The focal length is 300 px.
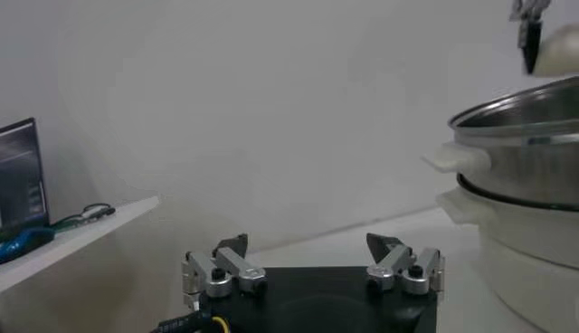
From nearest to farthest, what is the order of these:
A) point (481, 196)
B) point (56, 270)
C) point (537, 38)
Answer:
point (481, 196) → point (537, 38) → point (56, 270)

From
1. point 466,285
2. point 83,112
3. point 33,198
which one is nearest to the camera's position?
point 466,285

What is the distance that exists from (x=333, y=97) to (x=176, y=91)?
358mm

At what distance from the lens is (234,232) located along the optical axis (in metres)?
0.736

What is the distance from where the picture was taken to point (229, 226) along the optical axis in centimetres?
73.5

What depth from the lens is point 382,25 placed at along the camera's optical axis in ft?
1.985

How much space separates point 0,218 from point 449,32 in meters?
1.046

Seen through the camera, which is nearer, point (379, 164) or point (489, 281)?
point (489, 281)

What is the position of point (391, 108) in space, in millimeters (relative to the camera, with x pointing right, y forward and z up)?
(211, 634, 130)

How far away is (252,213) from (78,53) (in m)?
0.558

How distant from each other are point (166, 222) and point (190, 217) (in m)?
0.066

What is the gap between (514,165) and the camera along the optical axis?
0.257 meters

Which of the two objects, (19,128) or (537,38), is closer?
(537,38)

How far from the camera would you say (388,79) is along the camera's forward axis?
0.623 m

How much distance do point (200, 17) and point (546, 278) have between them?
719 millimetres

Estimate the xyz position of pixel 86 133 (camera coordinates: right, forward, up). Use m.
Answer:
(-0.512, 0.731, 0.089)

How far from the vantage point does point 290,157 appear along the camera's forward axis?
0.682 meters

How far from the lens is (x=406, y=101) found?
2.058ft

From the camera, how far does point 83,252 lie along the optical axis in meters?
0.802

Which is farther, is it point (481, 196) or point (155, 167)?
point (155, 167)

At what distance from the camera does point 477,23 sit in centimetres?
58.1

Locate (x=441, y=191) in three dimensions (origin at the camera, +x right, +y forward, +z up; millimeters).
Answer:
(330, 657, -49)

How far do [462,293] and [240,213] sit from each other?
19.30 inches
